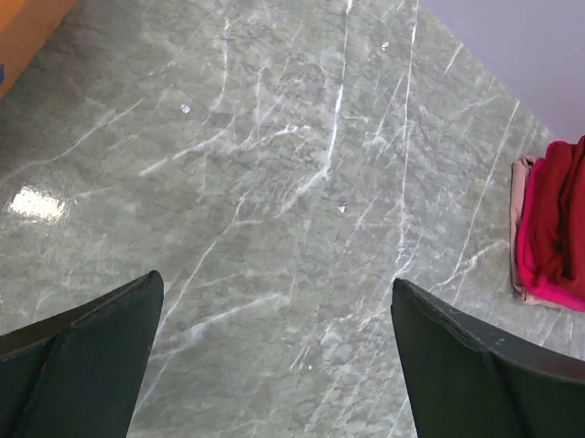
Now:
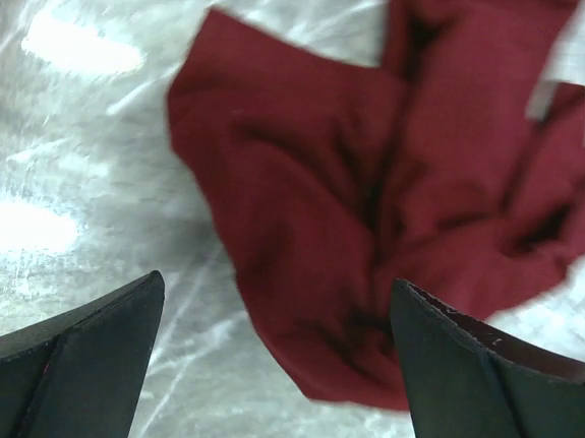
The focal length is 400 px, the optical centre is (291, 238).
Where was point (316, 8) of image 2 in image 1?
[257, 131]
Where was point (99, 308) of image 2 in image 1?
on the gripper
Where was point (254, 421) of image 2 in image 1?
[218, 417]
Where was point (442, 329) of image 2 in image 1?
on the gripper
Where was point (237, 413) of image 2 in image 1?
[205, 408]
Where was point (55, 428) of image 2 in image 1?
on the gripper
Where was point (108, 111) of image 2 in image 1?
[140, 173]
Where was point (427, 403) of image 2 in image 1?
on the gripper
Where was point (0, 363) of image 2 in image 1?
on the gripper
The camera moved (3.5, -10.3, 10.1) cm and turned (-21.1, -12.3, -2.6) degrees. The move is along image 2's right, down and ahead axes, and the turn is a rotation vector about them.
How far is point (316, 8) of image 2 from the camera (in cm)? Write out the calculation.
Same point in image 1: (257, 131)
Lens distortion: small
Corrected for the turn = (257, 131) rotated by (21.1, 12.3, 2.6) degrees = (356, -55)
Disparity in y = -55 − 8 = -63 px
Pixels from centre = -55 − 238 = -293 px
Depth = (focal length × move down − pixels from centre × move ahead) ÷ disparity = (400 × (-10.3) − (-293) × 10.1) ÷ (-63) = (-4120 − (-2959.3)) ÷ (-63) = -1160.7 ÷ (-63) = 18.4 cm
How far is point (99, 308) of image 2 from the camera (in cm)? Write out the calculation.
Same point in image 1: it moves with the camera, so can't triangulate
Depth by eye ≈ 10.7 cm
